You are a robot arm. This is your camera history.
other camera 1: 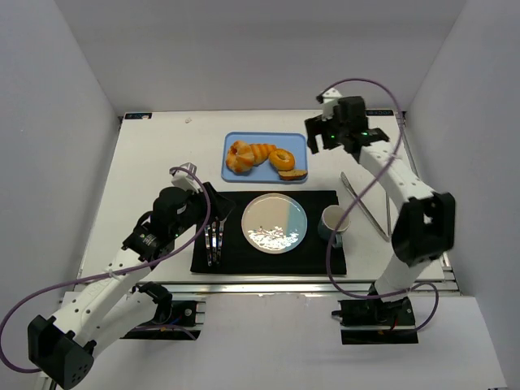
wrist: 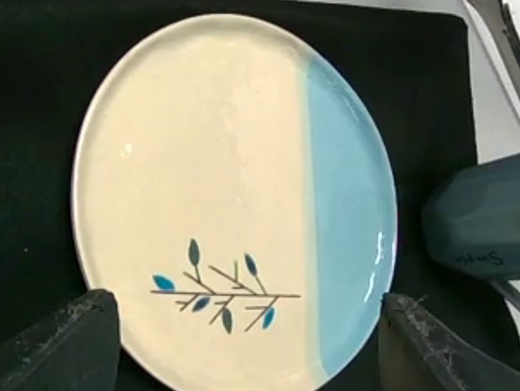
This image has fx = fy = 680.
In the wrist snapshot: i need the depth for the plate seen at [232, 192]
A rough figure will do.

14 in

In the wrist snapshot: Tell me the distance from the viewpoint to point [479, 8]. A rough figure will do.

22 in

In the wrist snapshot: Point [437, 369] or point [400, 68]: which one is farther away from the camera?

Point [400, 68]

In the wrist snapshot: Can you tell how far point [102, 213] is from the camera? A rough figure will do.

12 in

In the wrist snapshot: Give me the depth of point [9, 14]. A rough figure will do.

12 in

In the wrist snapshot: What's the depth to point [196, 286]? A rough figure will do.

13 in

